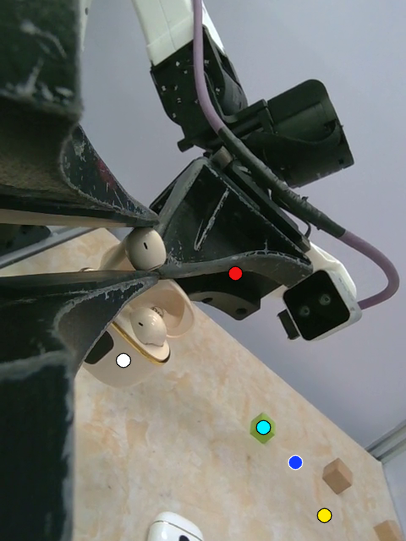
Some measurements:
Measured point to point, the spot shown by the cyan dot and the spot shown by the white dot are 42 cm apart.
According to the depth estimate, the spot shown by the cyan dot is 51 cm from the camera.
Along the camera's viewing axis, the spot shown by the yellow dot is 49 cm out.
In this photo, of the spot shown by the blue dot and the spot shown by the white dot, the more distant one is the spot shown by the blue dot.
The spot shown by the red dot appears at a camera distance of 24 cm.
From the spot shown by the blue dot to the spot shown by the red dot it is 42 cm.
